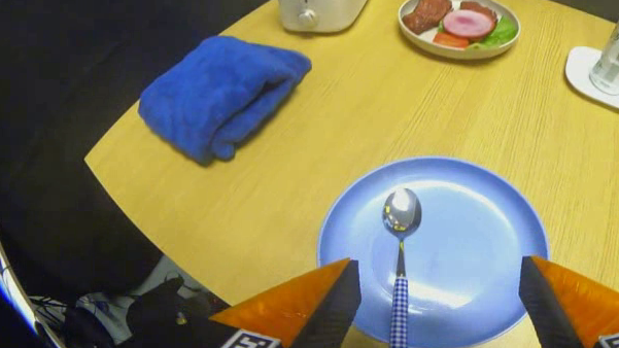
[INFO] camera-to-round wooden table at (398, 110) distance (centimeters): 39.5
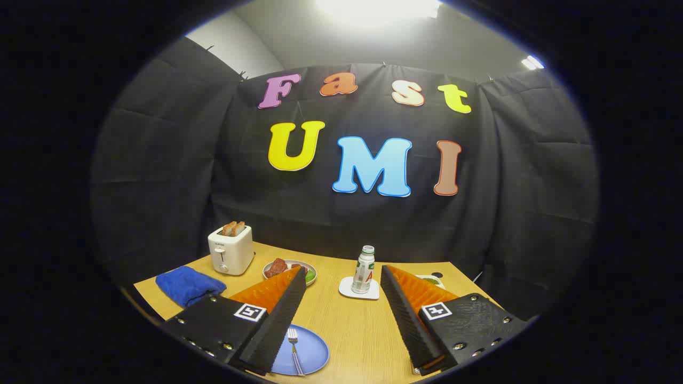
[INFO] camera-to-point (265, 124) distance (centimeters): 90.2
